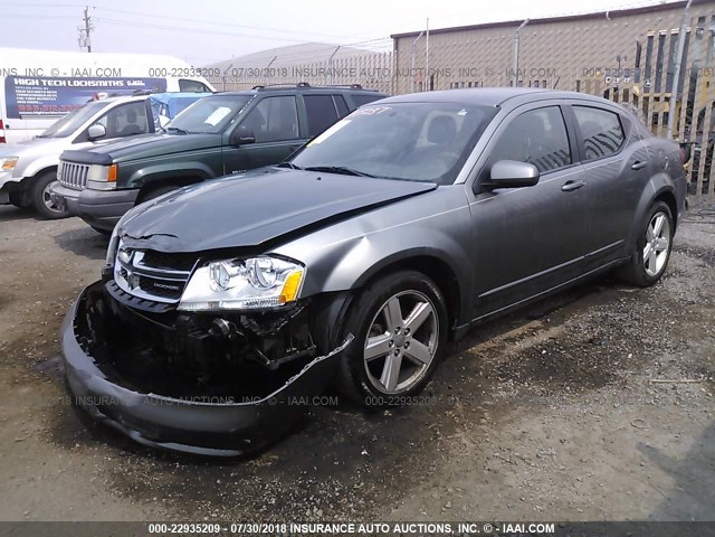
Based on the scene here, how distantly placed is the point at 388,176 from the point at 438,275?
70cm

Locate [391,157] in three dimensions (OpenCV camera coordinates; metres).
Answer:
(0.22, -0.71, 3.89)

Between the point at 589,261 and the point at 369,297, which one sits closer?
the point at 369,297

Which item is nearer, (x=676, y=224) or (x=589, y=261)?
(x=589, y=261)

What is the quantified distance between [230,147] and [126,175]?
122 centimetres

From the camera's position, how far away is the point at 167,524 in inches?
97.3

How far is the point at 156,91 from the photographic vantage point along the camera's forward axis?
13.0 m

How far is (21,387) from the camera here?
3.65 m

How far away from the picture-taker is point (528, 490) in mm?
2689

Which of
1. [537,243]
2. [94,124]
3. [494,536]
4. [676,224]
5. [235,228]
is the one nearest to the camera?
[494,536]

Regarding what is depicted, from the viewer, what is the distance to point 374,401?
319 cm

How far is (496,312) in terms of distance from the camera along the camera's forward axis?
3.84m

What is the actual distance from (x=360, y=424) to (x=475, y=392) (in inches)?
30.3

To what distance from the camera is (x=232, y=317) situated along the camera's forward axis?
8.93ft

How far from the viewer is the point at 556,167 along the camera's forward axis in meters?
4.18

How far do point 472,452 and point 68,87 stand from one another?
475 inches

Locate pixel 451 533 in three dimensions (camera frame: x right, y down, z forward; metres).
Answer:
(0.38, 1.07, 2.46)

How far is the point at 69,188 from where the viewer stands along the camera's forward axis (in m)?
6.95

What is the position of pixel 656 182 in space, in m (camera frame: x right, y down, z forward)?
(2.44, -0.70, 4.97)

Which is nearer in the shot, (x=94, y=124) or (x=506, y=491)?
(x=506, y=491)

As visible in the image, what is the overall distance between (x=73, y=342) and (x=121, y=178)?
3.62m

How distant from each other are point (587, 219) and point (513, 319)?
36.4 inches

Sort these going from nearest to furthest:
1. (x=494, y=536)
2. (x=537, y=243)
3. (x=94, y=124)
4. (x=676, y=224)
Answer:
(x=494, y=536) < (x=537, y=243) < (x=676, y=224) < (x=94, y=124)
